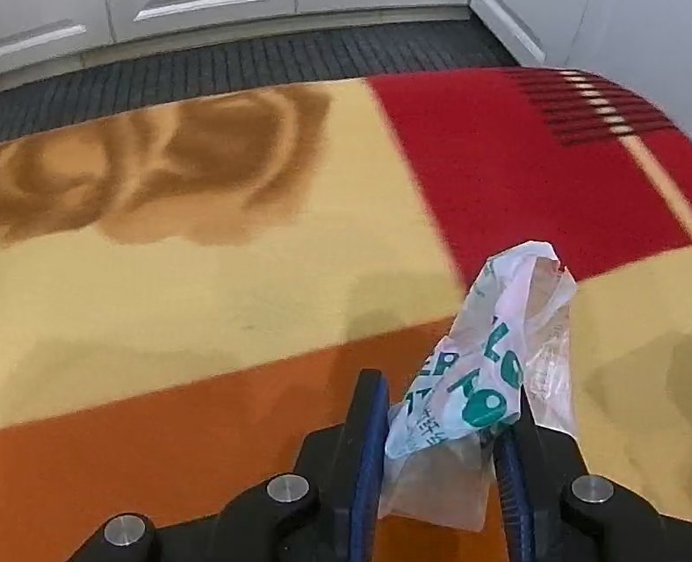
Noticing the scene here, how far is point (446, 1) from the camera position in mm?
1266

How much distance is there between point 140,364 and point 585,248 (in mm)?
184

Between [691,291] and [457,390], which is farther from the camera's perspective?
[691,291]

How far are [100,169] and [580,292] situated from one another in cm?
22.4

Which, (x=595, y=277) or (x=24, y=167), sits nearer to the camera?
(x=595, y=277)

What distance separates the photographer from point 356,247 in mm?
212

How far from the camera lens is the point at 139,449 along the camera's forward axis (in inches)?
6.43

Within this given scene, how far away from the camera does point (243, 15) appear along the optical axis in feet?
3.88

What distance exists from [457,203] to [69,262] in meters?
0.17

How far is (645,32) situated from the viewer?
0.72 meters

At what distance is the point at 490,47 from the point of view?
1246mm

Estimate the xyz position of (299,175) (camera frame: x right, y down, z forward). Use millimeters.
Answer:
(-21, -46, 236)

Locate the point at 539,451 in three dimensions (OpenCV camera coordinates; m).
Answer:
(0.032, 0.030, 0.086)

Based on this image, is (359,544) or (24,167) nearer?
(359,544)

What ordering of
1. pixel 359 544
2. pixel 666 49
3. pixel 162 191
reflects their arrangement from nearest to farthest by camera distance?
pixel 359 544, pixel 162 191, pixel 666 49

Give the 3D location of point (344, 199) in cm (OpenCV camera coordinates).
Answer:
(-0.1, -3.4, 22.7)

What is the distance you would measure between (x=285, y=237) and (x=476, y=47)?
1.23 m

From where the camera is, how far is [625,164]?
0.25m

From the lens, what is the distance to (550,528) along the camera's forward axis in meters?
0.07

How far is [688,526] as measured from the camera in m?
0.07

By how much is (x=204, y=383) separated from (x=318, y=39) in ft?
4.06

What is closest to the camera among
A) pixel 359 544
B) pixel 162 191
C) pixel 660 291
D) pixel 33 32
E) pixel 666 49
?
pixel 359 544

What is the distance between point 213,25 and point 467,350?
1.30m
